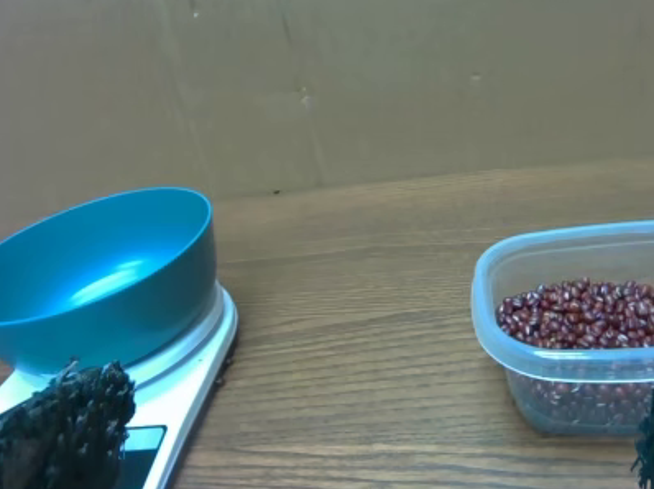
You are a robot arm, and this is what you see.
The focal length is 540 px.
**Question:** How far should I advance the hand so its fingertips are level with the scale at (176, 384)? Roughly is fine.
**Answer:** Looking down the gripper's axis, the fingertips are behind the scale at (176, 384) by 19 cm.

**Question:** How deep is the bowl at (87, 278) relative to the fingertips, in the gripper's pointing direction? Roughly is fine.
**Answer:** Looking down the gripper's axis, the fingertips are behind the bowl at (87, 278) by 29 cm.

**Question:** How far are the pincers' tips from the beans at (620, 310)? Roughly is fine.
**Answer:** The beans at (620, 310) is located 25 cm from the end effector's fingertips.

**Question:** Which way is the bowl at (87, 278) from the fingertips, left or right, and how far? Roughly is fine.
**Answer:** The TCP must translate sideways to align with the bowl at (87, 278), by 25 cm left.

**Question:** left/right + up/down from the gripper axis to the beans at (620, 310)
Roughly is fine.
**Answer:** The alignment correction needed for the beans at (620, 310) in the gripper's own frame is 13 cm right and 12 cm down.

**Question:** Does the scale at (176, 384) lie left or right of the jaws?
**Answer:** Measured against the claw, the scale at (176, 384) lies left.

